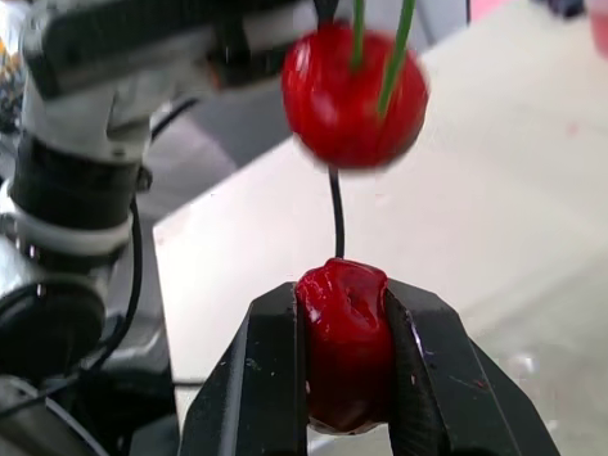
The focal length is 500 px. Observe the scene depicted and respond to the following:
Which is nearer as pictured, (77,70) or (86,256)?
(77,70)

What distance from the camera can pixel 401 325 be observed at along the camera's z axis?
77mm

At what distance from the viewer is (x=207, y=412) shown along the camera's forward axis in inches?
2.44

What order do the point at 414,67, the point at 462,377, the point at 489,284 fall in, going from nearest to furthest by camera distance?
the point at 462,377 → the point at 414,67 → the point at 489,284

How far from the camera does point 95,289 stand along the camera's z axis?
263 mm

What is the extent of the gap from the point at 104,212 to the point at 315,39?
0.18 metres

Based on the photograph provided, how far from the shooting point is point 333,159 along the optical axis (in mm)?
97

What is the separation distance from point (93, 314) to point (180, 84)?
0.434 feet

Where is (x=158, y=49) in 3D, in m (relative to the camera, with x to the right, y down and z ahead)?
(-0.033, -0.041, 0.117)

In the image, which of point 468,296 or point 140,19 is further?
point 468,296

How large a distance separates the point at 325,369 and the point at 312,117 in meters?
0.04

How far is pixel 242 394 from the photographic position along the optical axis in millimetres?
62

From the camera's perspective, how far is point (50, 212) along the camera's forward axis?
0.772ft

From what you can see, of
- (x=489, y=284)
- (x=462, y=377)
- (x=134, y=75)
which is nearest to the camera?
(x=462, y=377)

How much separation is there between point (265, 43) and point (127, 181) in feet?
0.49

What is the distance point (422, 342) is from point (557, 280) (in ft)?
0.88

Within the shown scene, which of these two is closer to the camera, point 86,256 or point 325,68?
point 325,68

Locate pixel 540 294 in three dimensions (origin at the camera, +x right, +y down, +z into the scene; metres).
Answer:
(0.140, 0.040, 0.298)

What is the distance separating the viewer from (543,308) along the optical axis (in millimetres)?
290

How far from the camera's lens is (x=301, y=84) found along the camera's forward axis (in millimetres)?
95

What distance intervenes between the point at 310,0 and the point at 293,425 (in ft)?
0.32

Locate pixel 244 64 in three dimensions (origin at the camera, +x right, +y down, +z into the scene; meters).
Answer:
(-0.014, -0.038, 0.121)

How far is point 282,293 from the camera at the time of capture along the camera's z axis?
0.278 feet
